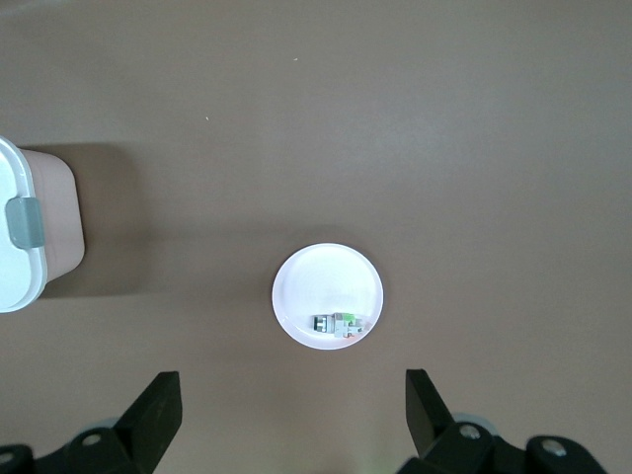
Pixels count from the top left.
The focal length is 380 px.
Input: how wide the pink plate is? (in centimetres) Number only.
Output: 18.6
Input: When you look at this picture and think about how far things are from the camera, which would you say is nearer, the pink plate or the box?
Output: box
